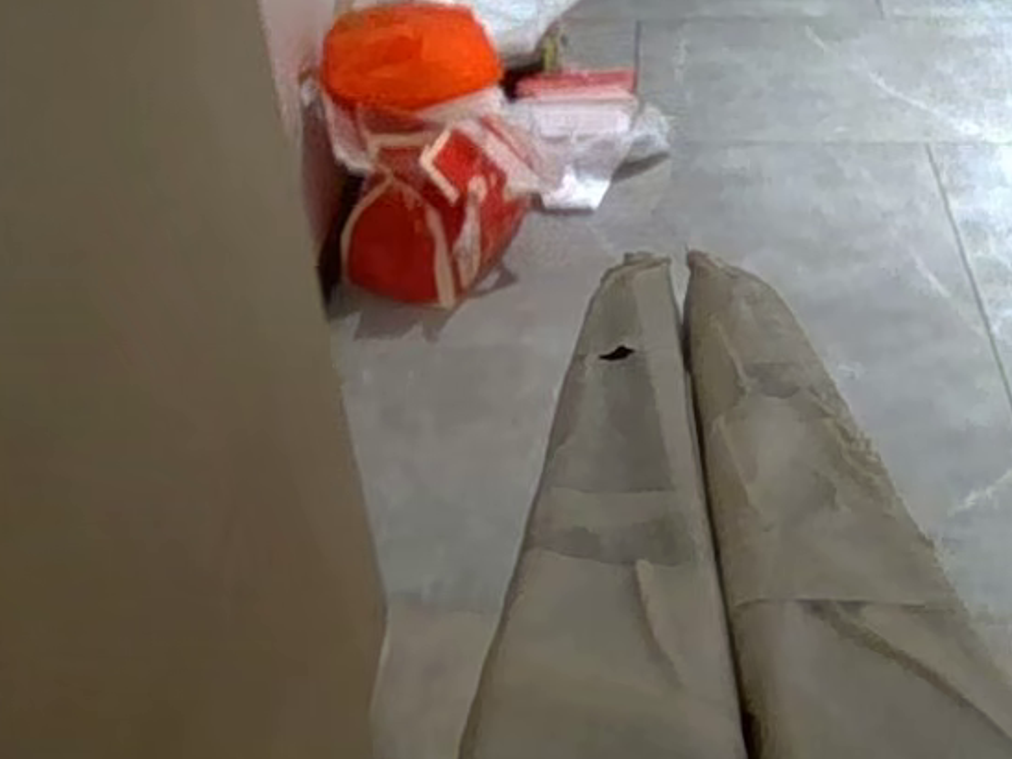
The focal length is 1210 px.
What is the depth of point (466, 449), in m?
1.222
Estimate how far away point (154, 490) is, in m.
0.435
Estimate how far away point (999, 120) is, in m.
1.702
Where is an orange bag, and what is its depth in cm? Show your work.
Position in the image: (410, 56)
Opposite edges: (321, 74), (488, 41)
Size in the image = sqrt((488 - 321)**2 + (74 - 41)**2) = 170 px
Real size ~ 18.1 cm
Depth = focal length * real size / size in the image = 1210 * 18.1 / 170 = 128.8 cm
